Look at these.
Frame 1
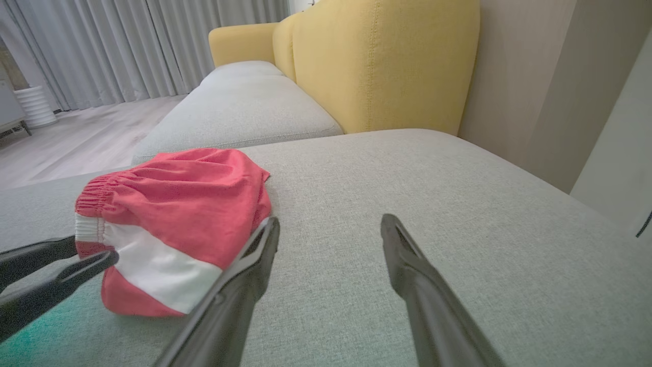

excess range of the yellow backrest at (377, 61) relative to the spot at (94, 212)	40.4 centimetres
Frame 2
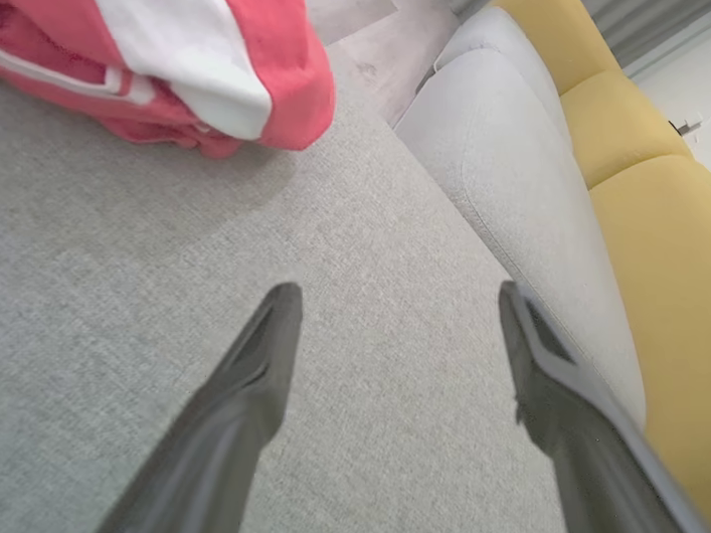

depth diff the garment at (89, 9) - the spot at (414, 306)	-14.8 centimetres
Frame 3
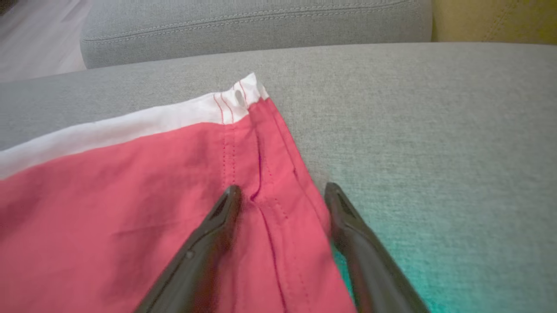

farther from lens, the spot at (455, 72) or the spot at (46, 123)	The spot at (46, 123)
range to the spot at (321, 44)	28.1 centimetres
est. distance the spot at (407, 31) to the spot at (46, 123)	40.4 centimetres
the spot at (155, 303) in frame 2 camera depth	17.3 centimetres
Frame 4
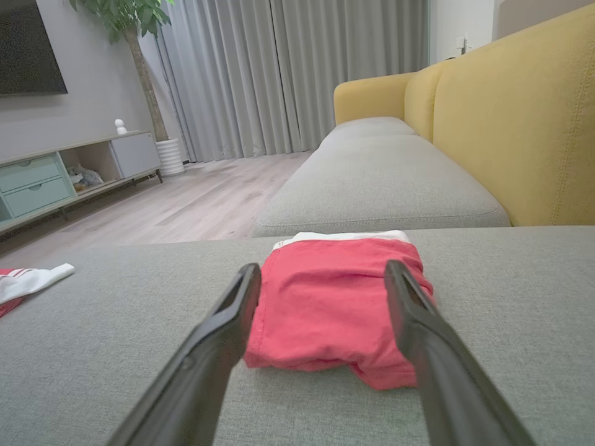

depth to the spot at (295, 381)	22.3 centimetres
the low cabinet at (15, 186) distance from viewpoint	190.1 centimetres
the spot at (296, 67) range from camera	356.3 centimetres
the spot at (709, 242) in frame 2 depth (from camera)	105.3 centimetres
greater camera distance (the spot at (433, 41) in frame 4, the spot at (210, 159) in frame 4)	The spot at (210, 159) in frame 4
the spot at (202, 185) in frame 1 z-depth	22.1 centimetres
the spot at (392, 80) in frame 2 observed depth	168.0 centimetres
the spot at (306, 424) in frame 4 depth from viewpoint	19.3 centimetres
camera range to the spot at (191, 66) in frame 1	314.6 centimetres
